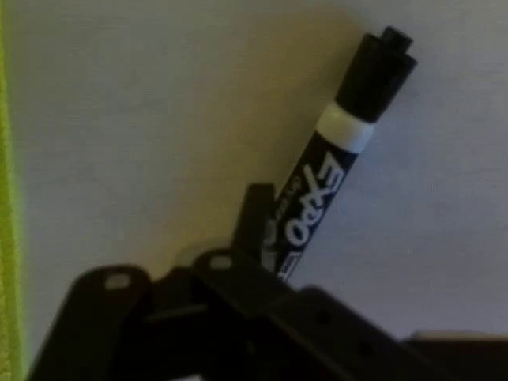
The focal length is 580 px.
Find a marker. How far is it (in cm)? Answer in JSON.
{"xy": [381, 66], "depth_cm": 17.7}
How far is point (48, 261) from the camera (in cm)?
20.8
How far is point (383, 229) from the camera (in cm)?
21.1
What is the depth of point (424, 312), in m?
0.23
